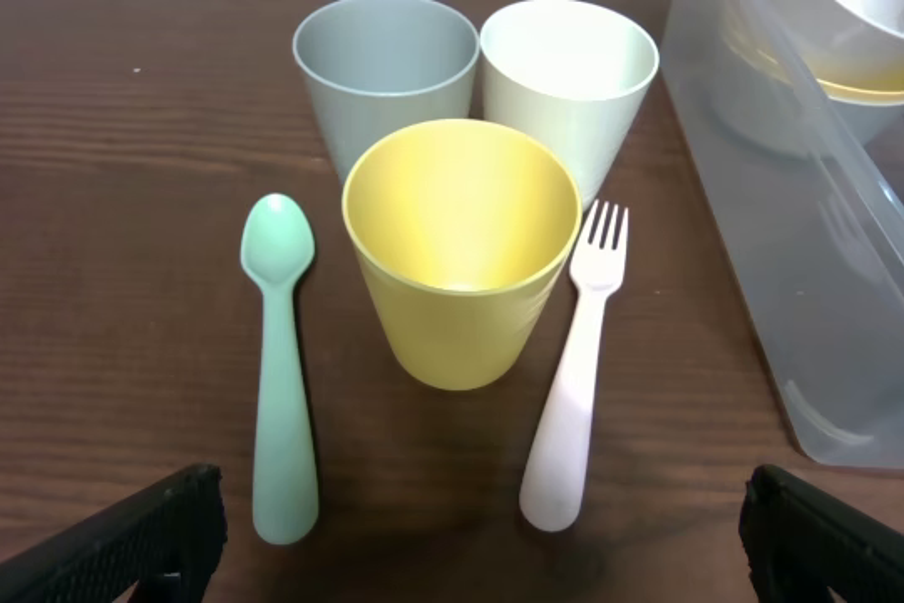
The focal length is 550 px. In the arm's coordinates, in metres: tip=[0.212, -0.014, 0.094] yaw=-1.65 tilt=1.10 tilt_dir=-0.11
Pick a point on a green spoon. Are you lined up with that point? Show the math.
Green spoon: at (280, 367)
Where the gripper would land if lowered vertically: (452, 595)
Error right in the image ≈ -0.072 m
Error up in the image ≈ 0.080 m
Image right, in the arm's axes = (cos(yaw), sin(yaw)) = (cos(-1.65), sin(-1.65)) = (-0.079, -0.997)
Image up, in the arm's axes = (-sin(yaw), cos(yaw)) = (0.997, -0.079)
Move = error right × image right + error up × image up = -0.072 × (-0.079, -0.997) + 0.080 × (0.997, -0.079) = (0.085, 0.065) m
Target = tip + move = (0.212, -0.014) + (0.085, 0.065) = (0.297, 0.051) m
Length of the move = √(0.085² + 0.065²) = 0.107 m
Lined up (within 0.02 m)? 0.107 ≥ 0.02, so no
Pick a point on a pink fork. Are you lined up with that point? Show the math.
Pink fork: at (575, 394)
Where the gripper would land if lowered vertically: (452, 595)
Error right in the image ≈ 0.046 m
Error up in the image ≈ 0.072 m
Image right, in the arm's axes = (cos(yaw), sin(yaw)) = (cos(-1.65), sin(-1.65)) = (-0.079, -0.997)
Image up, in the arm's axes = (-sin(yaw), cos(yaw)) = (0.997, -0.079)
Move = error right × image right + error up × image up = 0.046 × (-0.079, -0.997) + 0.072 × (0.997, -0.079) = (0.068, -0.052) m
Target = tip + move = (0.212, -0.014) + (0.068, -0.052) = (0.280, -0.066) m
Length of the move = √(0.068² + (-0.052)²) = 0.086 m
Lined up (within 0.02 m)? 0.086 ≥ 0.02, so no
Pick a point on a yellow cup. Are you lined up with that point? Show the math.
Yellow cup: at (461, 252)
Where the gripper would land if lowered vertically: (452, 595)
Error right in the image ≈ -0.001 m
Error up in the image ≈ 0.125 m
Image right, in the arm's axes = (cos(yaw), sin(yaw)) = (cos(-1.65), sin(-1.65)) = (-0.079, -0.997)
Image up, in the arm's axes = (-sin(yaw), cos(yaw)) = (0.997, -0.079)
Move = error right × image right + error up × image up = -0.001 × (-0.079, -0.997) + 0.125 × (0.997, -0.079) = (0.125, -0.009) m
Target = tip + move = (0.212, -0.014) + (0.125, -0.009) = (0.337, -0.023) m
Length of the move = √(0.125² + (-0.009)²) = 0.125 m
Lined up (within 0.02 m)? 0.125 ≥ 0.02, so no
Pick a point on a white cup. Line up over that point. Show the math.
White cup: at (568, 74)
Where the gripper would land if lowered vertically: (452, 595)
Error right in the image ≈ 0.048 m
Error up in the image ≈ 0.216 m
Image right, in the arm's axes = (cos(yaw), sin(yaw)) = (cos(-1.65), sin(-1.65)) = (-0.079, -0.997)
Image up, in the arm's axes = (-sin(yaw), cos(yaw)) = (0.997, -0.079)
Move = error right × image right + error up × image up = 0.048 × (-0.079, -0.997) + 0.216 × (0.997, -0.079) = (0.212, -0.065) m
Target = tip + move = (0.212, -0.014) + (0.212, -0.065) = (0.424, -0.079) m
Length of the move = √(0.212² + (-0.065)²) = 0.222 m
Already lined up (within 0.02 m)? 0.222 ≥ 0.02, so no
